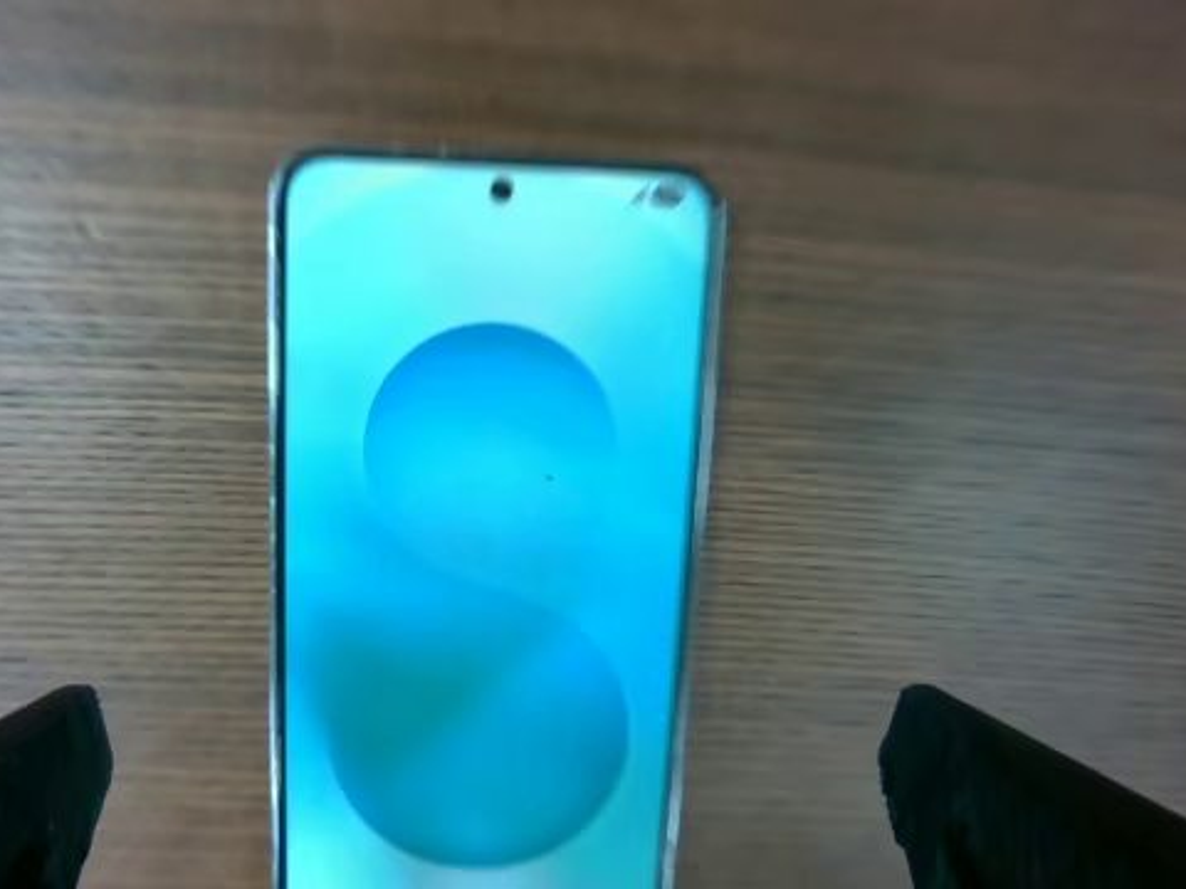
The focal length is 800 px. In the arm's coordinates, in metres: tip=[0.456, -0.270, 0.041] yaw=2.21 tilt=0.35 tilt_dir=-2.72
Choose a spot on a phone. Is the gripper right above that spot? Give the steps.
Phone: pixel (492, 285)
Where the gripper would land: (479, 619)
Gap right in the picture ≈ 0.003 m
Gap up in the picture ≈ 0.055 m
Picture right, in the arm's axes = (cos(yaw), sin(yaw)) = (cos(2.21), sin(2.21)) = (-0.597, 0.803)
Picture up, in the arm's axes = (-sin(yaw), cos(yaw)) = (-0.803, -0.597)
Move = gap right · picture right + gap up · picture up = 0.003 · (-0.597, 0.803) + 0.055 · (-0.803, -0.597) = (-0.046, -0.030) m
Target = tip + move = (0.456, -0.270) + (-0.046, -0.030) = (0.410, -0.300) m
Distance to move = √((-0.046)² + (-0.030)²) = 0.055 m
Lined up (within 0.02 m)? 0.055 ≥ 0.02, so no
